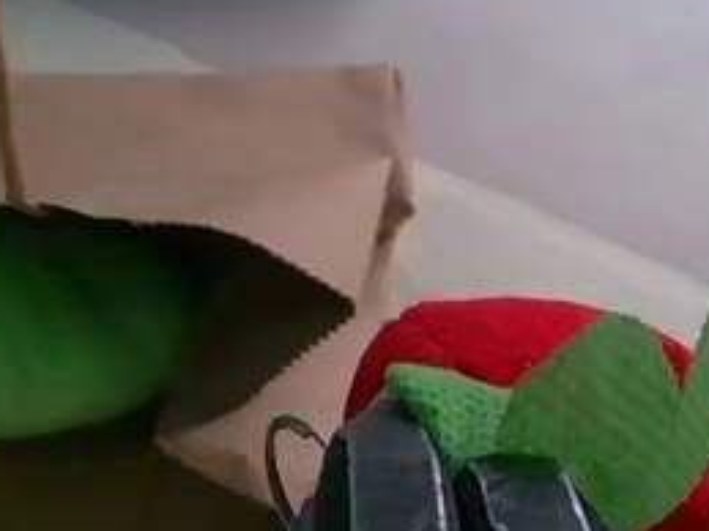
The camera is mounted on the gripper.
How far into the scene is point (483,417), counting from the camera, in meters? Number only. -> 0.092
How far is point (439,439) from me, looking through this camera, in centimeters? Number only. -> 8.8
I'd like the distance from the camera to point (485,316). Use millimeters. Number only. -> 119
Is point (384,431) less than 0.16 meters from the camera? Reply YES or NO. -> YES
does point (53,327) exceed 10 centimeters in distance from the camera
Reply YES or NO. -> YES
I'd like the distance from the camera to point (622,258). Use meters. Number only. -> 0.349
